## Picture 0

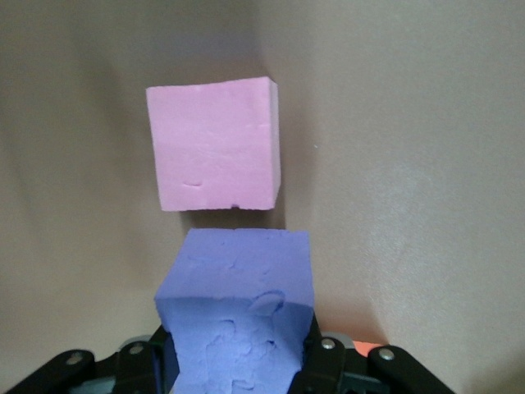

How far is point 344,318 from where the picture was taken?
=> From where the picture was taken, point 344,318 is about 23.7 cm away.
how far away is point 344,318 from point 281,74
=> The vector from point 281,74 to point 344,318 has a length of 17.9 cm.
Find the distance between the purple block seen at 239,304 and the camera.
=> The photo places the purple block seen at 239,304 at a depth of 11.9 cm.
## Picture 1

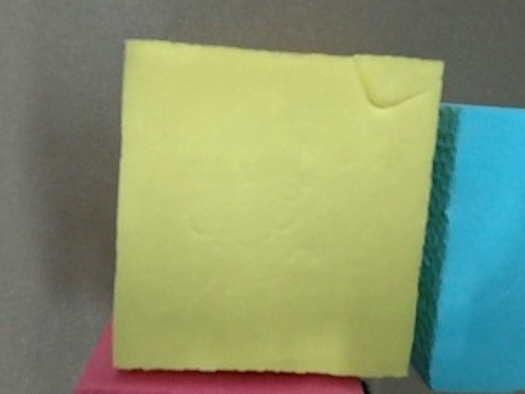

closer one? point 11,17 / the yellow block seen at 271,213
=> Of point 11,17 and the yellow block seen at 271,213, the one in front from the camera's view is the yellow block seen at 271,213.
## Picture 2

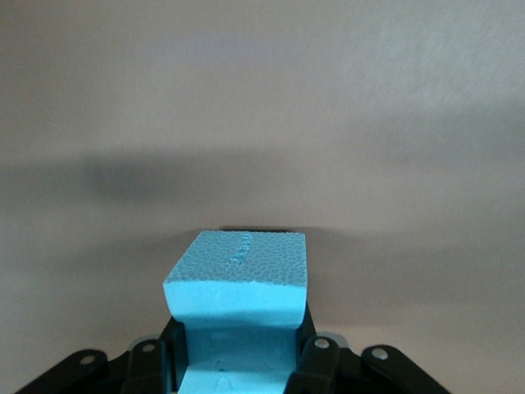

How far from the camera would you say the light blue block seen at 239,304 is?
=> The depth of the light blue block seen at 239,304 is 12.2 cm.
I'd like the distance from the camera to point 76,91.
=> Point 76,91 is at a depth of 18.5 cm.
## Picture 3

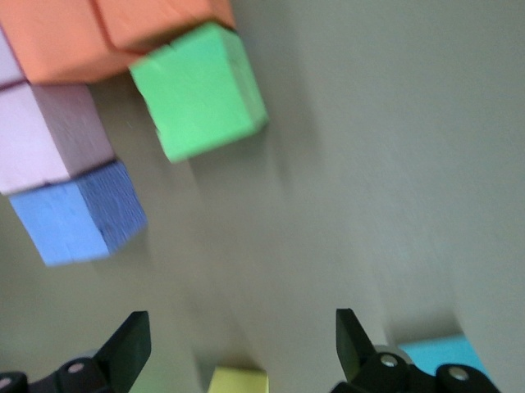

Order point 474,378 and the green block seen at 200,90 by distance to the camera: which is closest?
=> The nearer to the camera, of point 474,378 and the green block seen at 200,90, is point 474,378.
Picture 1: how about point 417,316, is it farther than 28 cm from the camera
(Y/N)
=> N
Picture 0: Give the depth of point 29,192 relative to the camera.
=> The camera is separated from point 29,192 by 24.5 cm.
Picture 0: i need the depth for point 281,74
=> The scene depth at point 281,74 is 19.7 cm.
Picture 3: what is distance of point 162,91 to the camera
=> In camera coordinates, point 162,91 has a depth of 18.2 cm.
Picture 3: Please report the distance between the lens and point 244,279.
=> Point 244,279 sits 29.8 cm from the camera.
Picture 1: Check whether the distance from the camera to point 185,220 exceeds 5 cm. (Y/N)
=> Y
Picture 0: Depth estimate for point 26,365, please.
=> From where the picture was taken, point 26,365 is about 29.9 cm away.
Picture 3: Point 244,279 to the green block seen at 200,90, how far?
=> Straight-line distance, point 244,279 to the green block seen at 200,90: 18.3 cm.
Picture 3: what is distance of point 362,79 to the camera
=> The camera is separated from point 362,79 by 22.3 cm.
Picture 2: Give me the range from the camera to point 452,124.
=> Point 452,124 appears at a camera distance of 17.1 cm.
